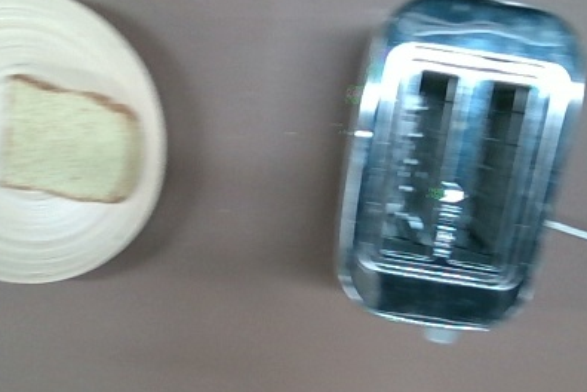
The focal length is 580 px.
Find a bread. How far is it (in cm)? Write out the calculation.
Pixel: (70, 146)
Edges: (62, 197), (81, 90)
Size in the image = √((81 − 62)² + (197 − 90)²) = 109 px
Physical size ≈ 11.2 cm
Distance from the camera = focal length × physical size / size in the image = 580 × 11.2 / 109 = 59.6 cm
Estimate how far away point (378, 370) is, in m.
0.650
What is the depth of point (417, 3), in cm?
40.0
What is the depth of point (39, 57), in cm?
58.3
